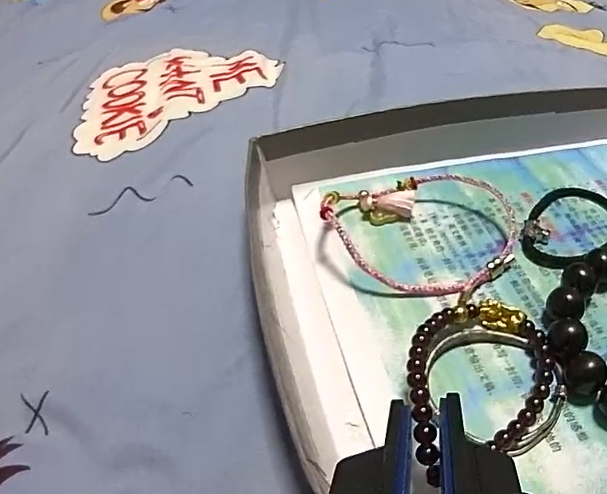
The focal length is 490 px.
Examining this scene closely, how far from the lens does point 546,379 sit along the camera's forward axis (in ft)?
0.45

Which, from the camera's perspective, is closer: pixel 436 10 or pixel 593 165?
pixel 593 165

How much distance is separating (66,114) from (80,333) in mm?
211

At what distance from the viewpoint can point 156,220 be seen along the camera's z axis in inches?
8.90

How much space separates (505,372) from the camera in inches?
5.80

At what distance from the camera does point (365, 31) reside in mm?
390

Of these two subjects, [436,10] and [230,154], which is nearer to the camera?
[230,154]

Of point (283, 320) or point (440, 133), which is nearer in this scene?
point (283, 320)

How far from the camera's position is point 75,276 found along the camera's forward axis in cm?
20.7

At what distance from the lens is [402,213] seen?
0.692 feet

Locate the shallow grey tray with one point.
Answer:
[271,277]

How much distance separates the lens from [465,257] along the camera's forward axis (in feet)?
0.62

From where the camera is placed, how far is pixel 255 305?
7.21 inches

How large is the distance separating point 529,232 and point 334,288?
3.38 inches

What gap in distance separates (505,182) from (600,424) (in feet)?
0.42

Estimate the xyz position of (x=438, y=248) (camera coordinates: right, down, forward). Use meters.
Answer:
(0.054, 0.000, 0.194)

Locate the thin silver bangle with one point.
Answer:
(557,410)

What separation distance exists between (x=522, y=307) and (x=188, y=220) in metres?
0.15

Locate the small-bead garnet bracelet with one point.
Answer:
[478, 373]

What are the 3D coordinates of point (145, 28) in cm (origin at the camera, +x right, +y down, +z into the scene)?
(-17.4, -22.2, 45.7)
